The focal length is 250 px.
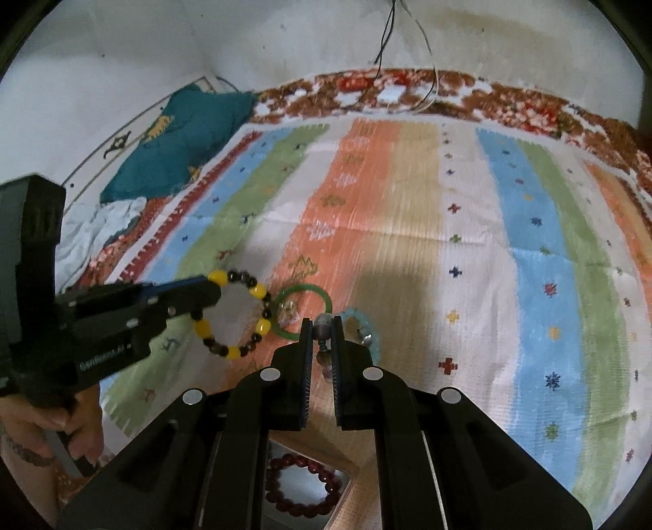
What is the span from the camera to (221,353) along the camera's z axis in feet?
0.57

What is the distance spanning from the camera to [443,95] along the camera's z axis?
1.923 ft

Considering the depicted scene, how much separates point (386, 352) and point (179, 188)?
63.4 centimetres

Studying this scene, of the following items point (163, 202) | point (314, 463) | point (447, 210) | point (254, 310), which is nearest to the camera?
point (314, 463)

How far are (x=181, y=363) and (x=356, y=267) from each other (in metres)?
0.26

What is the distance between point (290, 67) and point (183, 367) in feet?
3.71

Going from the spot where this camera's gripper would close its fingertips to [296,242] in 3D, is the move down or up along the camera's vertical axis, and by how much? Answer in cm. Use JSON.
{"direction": "up", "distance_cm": 7.3}

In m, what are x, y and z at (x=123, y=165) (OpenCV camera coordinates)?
(-0.697, -0.351, 0.604)

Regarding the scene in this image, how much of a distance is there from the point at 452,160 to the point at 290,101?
0.66 m

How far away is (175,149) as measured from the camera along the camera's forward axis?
597 mm

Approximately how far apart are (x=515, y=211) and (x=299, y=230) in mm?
350

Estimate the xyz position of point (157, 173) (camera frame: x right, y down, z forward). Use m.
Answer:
(-0.490, -0.275, 0.578)

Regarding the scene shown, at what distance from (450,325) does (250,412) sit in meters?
0.24

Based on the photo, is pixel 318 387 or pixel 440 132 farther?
pixel 440 132

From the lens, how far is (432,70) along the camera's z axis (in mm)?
628

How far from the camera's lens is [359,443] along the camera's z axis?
0.19 meters

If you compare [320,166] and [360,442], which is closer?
[360,442]

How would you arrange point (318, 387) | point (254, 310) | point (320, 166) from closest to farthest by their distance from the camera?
point (318, 387)
point (254, 310)
point (320, 166)

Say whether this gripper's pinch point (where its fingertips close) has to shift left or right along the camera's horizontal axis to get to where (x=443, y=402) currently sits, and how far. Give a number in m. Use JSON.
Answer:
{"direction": "right", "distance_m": 0.035}

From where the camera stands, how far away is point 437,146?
0.45 m

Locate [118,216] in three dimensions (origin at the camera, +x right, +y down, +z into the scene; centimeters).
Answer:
(-61.5, -15.1, 54.6)

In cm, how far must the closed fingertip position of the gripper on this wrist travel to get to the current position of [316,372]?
13.5

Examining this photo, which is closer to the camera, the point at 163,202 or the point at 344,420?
the point at 344,420

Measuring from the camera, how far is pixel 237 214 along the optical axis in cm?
44.1

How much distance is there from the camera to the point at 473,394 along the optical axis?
0.612ft

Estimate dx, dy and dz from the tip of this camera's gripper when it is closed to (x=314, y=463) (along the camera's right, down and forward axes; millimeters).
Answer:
(-11, 145, 50)

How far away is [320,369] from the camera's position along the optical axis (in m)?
0.24
